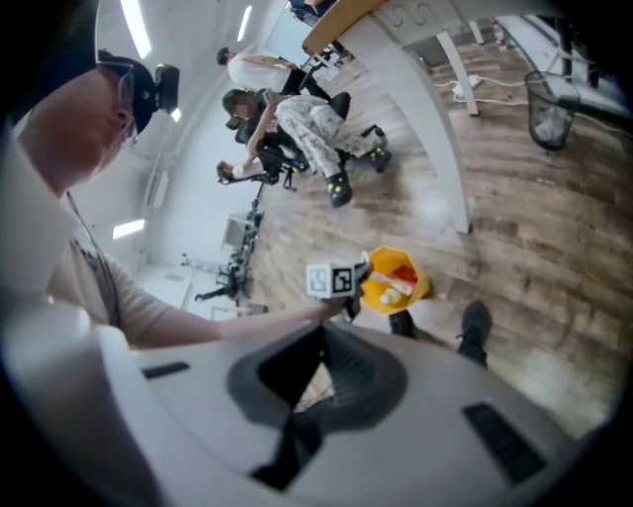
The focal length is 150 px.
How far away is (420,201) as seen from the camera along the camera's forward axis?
649 mm

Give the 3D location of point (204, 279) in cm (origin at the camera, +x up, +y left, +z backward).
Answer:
(-94.3, 343.7, -369.8)

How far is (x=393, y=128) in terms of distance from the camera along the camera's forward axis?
2.799 feet

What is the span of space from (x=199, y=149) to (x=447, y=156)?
16.885 feet

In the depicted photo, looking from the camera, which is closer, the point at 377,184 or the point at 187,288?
the point at 377,184

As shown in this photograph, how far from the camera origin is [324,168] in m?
0.66

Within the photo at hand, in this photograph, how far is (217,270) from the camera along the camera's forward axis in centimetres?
419.4

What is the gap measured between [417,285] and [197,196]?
16.383ft

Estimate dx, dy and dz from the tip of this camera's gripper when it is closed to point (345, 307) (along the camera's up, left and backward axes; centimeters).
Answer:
(-8.7, -6.6, -22.6)

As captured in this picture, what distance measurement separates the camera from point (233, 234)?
397.9cm

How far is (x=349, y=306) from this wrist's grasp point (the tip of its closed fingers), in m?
0.25

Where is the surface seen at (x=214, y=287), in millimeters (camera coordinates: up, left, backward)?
(-1119, 2989, -3591)

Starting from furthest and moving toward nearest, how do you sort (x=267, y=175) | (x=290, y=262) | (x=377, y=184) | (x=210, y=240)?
(x=210, y=240) → (x=267, y=175) → (x=290, y=262) → (x=377, y=184)

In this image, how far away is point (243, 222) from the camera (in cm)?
384.7

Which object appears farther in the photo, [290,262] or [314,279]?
[290,262]

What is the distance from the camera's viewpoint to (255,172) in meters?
1.79

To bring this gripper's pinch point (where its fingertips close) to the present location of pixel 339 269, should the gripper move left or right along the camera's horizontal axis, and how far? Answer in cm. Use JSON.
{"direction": "right", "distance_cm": 4.6}

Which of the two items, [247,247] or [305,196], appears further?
[247,247]

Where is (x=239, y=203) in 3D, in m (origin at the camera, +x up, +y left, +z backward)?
(1.312, 2.379, -3.983)

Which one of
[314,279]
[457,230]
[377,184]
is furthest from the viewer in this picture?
[377,184]

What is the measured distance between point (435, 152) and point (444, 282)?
0.54 metres

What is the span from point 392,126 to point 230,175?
1874mm

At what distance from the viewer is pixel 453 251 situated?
49.9 centimetres

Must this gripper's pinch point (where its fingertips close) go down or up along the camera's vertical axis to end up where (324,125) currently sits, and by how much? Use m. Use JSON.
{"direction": "up", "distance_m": 0.594}

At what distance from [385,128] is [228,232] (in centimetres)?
431.4

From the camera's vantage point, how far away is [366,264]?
0.40 m

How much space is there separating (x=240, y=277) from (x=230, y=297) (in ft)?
1.53
